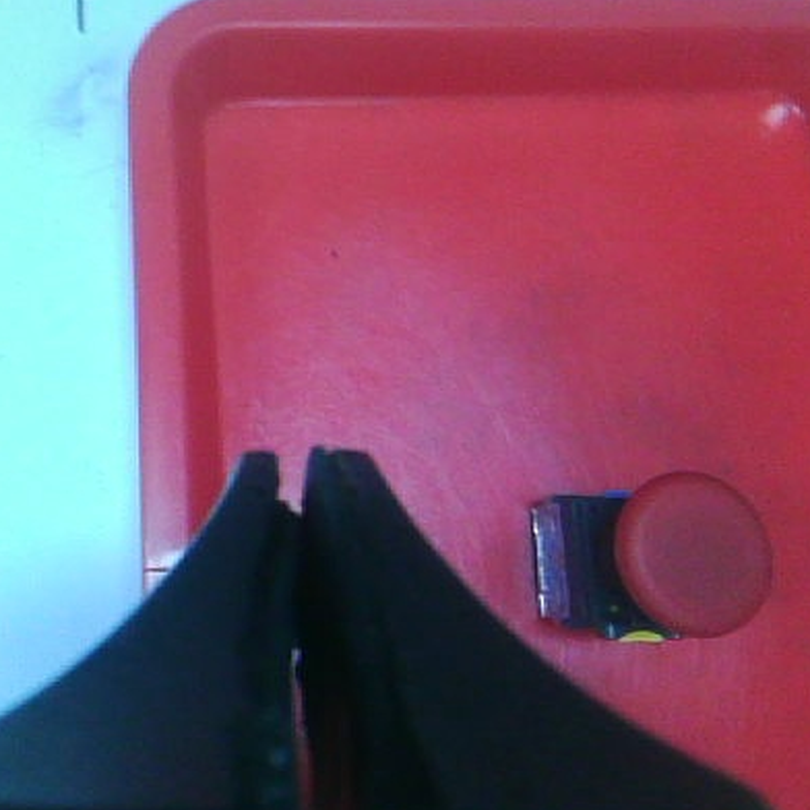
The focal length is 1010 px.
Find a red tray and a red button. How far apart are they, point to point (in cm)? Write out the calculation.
Red tray: pixel (525, 248), depth ≈ 34.3 cm
Red button: pixel (691, 538), depth ≈ 24.2 cm
Gap in the image plane ≈ 7.5 cm
Depth gap = 34.3 - 24.2 = 10.1 cm
Total distance = sqrt(gap in the image plane^2 + depth gap^2) = sqrt(7.5^2 + 10.1^2) = 12.6 cm
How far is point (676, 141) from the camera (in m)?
0.362
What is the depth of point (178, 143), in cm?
31.4
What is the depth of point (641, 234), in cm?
34.9
